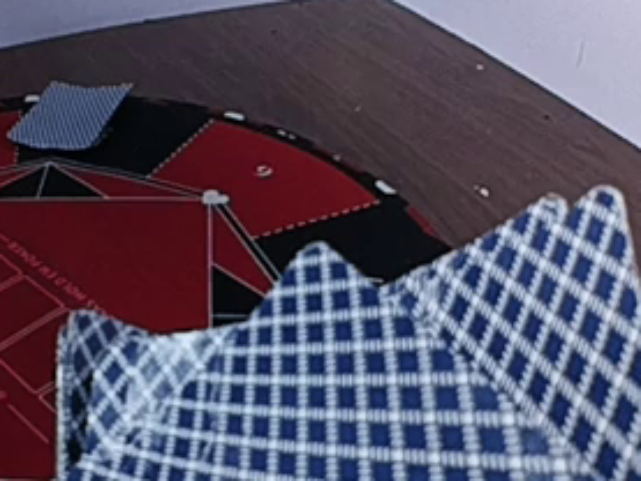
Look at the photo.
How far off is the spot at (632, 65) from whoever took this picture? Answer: 59.0 cm
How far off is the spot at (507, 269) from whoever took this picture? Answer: 7.6 cm
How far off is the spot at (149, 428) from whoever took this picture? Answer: 8.0 cm
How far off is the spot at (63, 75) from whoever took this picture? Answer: 58.9 cm
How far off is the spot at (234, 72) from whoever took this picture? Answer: 61.1 cm
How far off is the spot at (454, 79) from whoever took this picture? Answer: 64.7 cm
